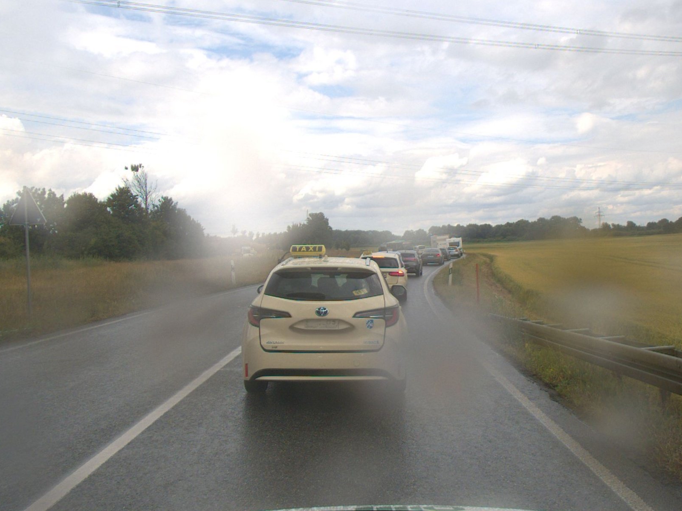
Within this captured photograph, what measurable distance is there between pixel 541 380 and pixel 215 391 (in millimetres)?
3795

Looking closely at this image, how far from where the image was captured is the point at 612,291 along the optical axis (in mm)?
29937

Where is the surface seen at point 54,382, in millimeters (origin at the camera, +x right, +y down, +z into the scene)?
(-3412, 1441, 8392)

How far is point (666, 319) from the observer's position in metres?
18.4

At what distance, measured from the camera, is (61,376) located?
8.76m

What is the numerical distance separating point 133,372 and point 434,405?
13.4ft

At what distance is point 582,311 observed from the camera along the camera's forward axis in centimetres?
2071

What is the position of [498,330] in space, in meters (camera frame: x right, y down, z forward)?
(2.95, 1.34, 12.76)

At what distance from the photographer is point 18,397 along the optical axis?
7.39 metres

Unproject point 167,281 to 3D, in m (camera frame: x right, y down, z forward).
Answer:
(-8.50, 1.20, 34.20)

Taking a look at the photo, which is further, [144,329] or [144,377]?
[144,329]

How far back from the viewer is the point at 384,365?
6468 millimetres

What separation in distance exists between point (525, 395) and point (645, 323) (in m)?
11.0

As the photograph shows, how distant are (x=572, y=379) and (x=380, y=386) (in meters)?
2.37

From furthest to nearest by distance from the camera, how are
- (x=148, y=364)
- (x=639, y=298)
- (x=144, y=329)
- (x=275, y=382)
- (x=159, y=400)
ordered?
(x=639, y=298)
(x=144, y=329)
(x=148, y=364)
(x=159, y=400)
(x=275, y=382)

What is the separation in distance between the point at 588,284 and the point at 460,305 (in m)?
19.0

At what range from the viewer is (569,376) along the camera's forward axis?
7.83 meters

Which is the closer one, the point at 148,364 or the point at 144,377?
the point at 144,377

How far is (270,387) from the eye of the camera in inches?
295

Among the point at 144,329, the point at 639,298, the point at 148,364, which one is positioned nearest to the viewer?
the point at 148,364

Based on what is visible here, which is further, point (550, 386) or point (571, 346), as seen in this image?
point (571, 346)

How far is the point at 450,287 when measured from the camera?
25285 mm

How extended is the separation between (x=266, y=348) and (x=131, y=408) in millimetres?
1493
